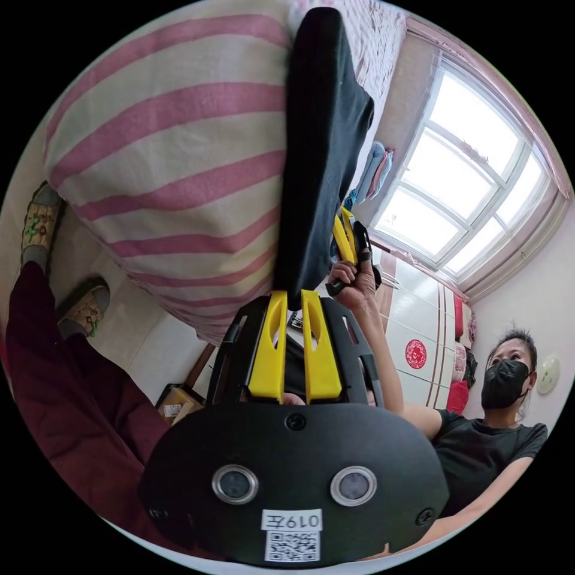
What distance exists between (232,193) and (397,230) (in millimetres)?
3173

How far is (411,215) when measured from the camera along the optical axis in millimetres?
2087

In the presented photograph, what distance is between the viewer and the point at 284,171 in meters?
0.08

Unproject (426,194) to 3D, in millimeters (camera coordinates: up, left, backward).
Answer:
(1352, -1919, -1649)

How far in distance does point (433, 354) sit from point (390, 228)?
2.08m

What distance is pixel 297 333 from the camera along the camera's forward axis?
1.51m

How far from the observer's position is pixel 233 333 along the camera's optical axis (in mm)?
86

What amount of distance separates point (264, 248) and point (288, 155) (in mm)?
66

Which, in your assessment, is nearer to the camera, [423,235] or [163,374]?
[163,374]

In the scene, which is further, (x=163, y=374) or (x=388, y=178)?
(x=388, y=178)

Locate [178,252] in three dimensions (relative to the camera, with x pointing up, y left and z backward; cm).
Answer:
(2.4, 6.7, -8.8)

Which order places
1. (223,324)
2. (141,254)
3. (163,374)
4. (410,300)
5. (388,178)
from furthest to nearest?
(410,300), (388,178), (163,374), (223,324), (141,254)

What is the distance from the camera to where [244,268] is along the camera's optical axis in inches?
4.61

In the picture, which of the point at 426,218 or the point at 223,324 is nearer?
the point at 223,324

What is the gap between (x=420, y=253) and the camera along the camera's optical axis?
2.34 meters

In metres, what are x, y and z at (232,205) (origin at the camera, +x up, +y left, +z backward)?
(0.042, 0.028, -0.073)

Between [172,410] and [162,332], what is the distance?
74.8cm

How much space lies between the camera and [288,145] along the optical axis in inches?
2.73

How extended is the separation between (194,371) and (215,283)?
5.619 ft

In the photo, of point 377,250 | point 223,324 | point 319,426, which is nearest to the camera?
point 319,426

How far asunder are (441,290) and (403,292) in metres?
0.87

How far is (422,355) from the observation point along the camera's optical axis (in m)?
1.50

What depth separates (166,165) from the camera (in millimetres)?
46
